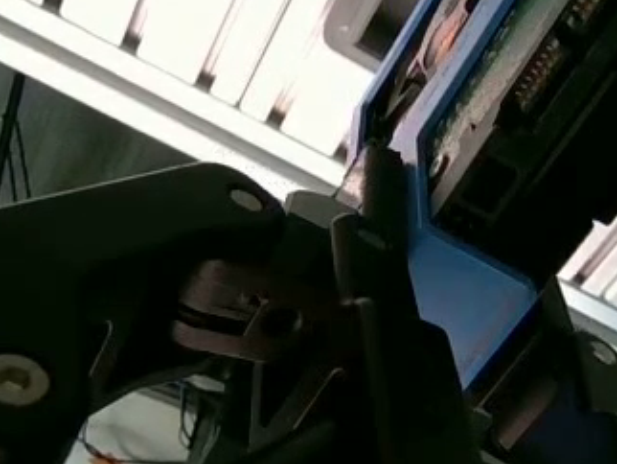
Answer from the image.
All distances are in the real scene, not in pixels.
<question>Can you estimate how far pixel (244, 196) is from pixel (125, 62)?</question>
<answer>Close to 12.0 inches.</answer>
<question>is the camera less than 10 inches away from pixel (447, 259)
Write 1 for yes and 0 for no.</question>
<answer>1</answer>
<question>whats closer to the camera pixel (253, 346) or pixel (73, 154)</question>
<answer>It looks like pixel (253, 346) is nearer.</answer>
